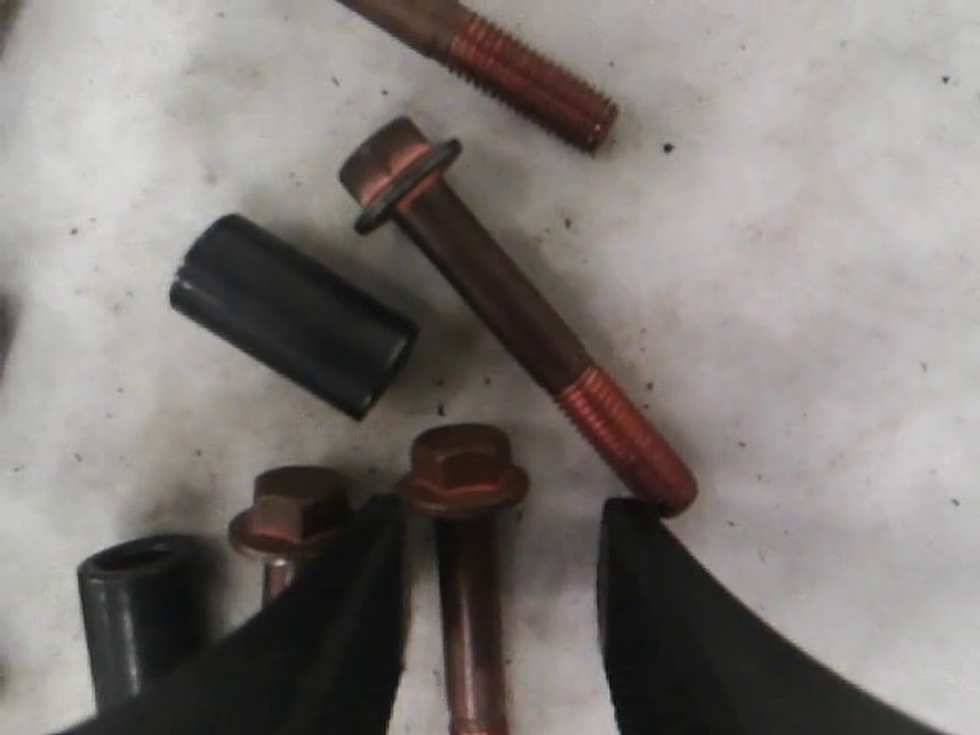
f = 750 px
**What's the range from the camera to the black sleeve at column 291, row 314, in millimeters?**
About 111 mm.

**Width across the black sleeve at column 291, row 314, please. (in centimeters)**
It's about 1.7 cm across.

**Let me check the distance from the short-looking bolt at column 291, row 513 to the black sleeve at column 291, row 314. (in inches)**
About 1.2 in.

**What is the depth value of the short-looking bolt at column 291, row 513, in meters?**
I'd say 0.113 m.

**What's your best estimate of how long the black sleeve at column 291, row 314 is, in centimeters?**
About 3.5 cm, I think.

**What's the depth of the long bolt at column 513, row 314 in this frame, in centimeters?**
The camera is 11.5 cm from the long bolt at column 513, row 314.

